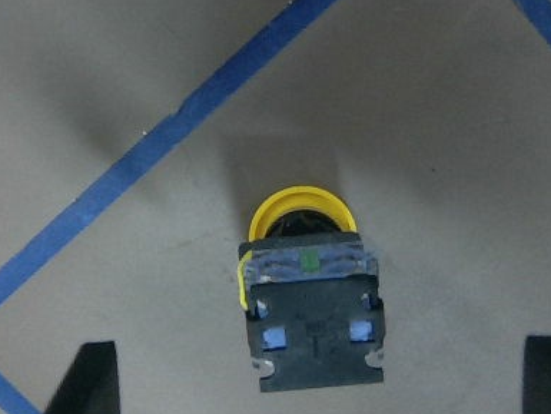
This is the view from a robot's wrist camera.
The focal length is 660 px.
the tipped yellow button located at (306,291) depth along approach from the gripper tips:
0.010 m
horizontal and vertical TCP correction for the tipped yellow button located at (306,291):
0.001 m to the left, 0.011 m up
